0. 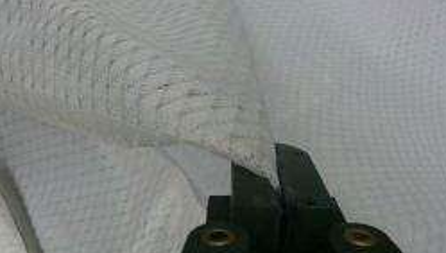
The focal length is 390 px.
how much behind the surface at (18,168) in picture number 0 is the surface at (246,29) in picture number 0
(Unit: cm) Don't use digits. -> Five centimetres.
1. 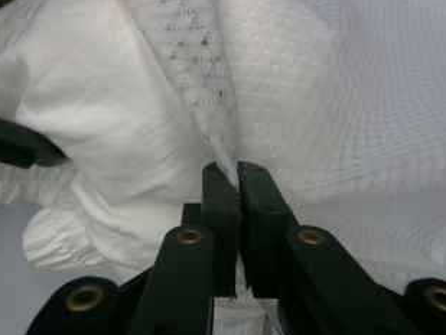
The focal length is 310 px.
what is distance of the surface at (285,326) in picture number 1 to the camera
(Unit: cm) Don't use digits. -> Seven centimetres.
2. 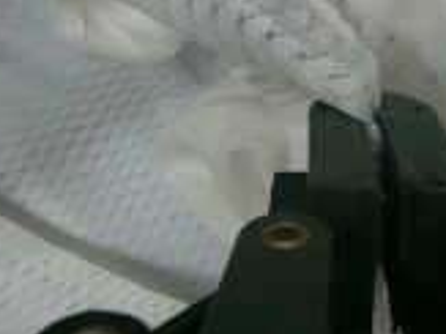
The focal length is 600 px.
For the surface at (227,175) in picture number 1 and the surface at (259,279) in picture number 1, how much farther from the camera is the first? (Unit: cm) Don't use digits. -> Two centimetres.
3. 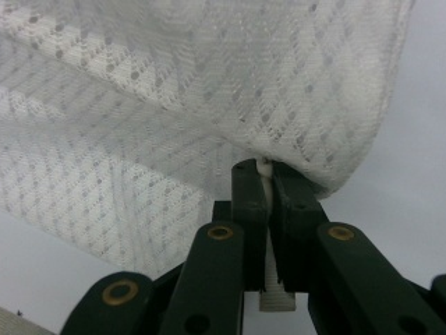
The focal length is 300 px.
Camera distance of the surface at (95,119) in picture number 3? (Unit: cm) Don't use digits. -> Twelve centimetres.
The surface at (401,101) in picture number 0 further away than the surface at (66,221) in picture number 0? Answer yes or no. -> Yes.
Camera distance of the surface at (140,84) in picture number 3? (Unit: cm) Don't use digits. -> Eleven centimetres.
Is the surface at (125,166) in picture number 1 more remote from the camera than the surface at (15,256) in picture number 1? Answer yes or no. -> No.
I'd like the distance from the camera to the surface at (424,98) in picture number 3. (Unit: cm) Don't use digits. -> Twelve centimetres.
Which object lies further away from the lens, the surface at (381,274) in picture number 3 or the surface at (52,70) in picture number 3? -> The surface at (52,70) in picture number 3.
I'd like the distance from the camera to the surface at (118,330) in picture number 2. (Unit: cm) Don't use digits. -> Six centimetres.
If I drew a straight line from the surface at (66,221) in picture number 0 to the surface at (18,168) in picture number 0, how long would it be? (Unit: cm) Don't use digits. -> Five centimetres.
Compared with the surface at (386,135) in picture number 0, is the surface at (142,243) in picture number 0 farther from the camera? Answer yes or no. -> No.
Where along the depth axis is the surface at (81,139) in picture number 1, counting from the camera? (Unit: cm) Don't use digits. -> Thirteen centimetres.
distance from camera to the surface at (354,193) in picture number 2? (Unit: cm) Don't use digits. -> Eight centimetres.
